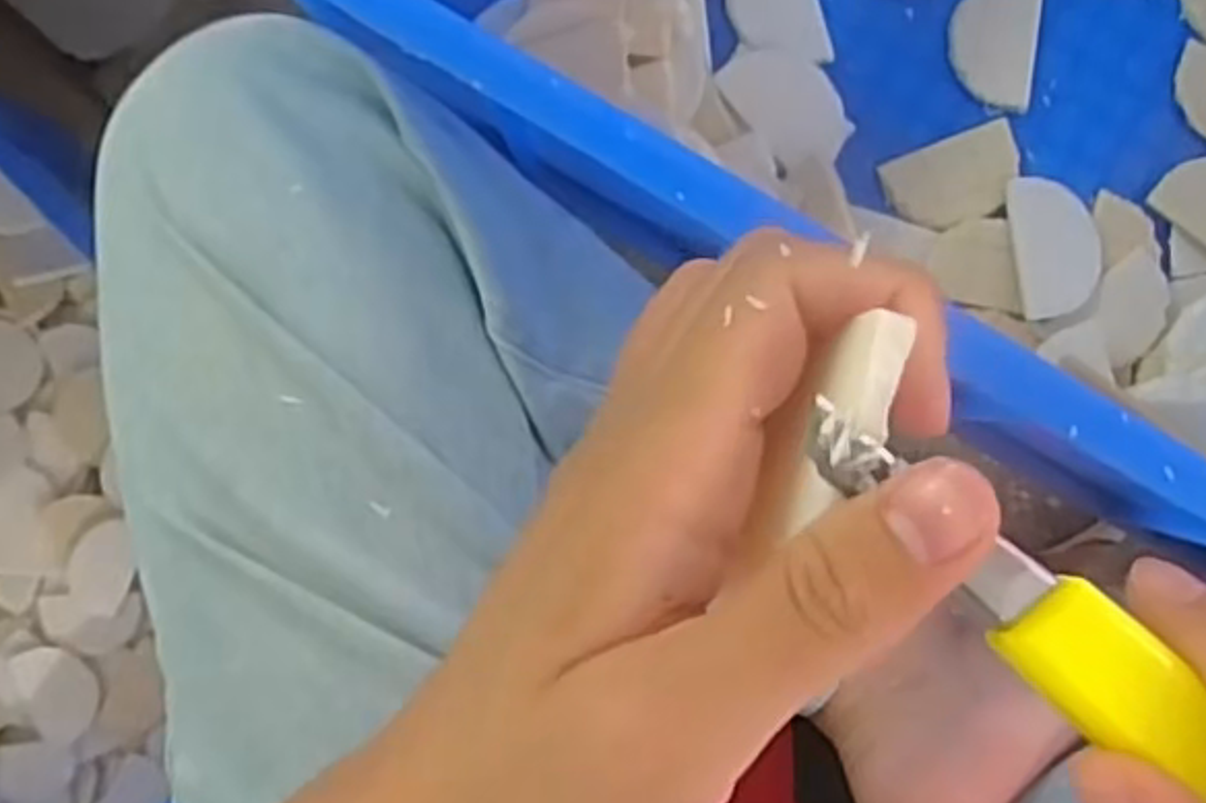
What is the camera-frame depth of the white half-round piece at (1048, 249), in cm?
59.1
